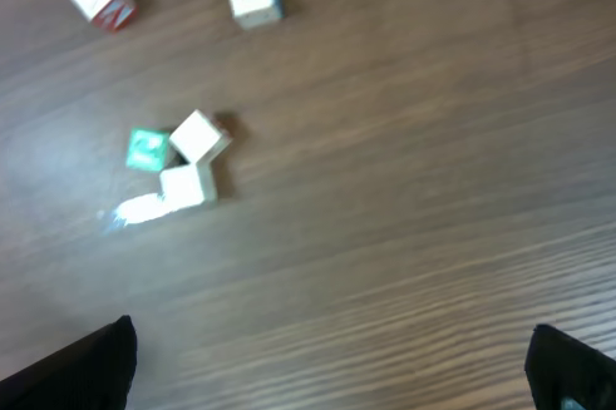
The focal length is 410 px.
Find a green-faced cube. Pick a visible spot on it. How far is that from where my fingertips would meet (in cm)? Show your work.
Where the fingertips would meet: at (330, 343), depth ≈ 9.5 cm
Green-faced cube: at (147, 158), depth ≈ 31.4 cm
Forward = object depth − fingertip depth = 31.4 − 9.5 = 21.9 cm
Right of the fingertips ≈ -14.2 cm
Down from the fingertips ≈ -6.3 cm
Distance = √(forward² + right² + down²) = √(21.9² + (-14.2)² + (-6.3)²) = 26.9 cm
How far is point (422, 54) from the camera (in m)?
0.318
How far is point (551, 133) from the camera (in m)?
0.312
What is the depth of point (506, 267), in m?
0.321
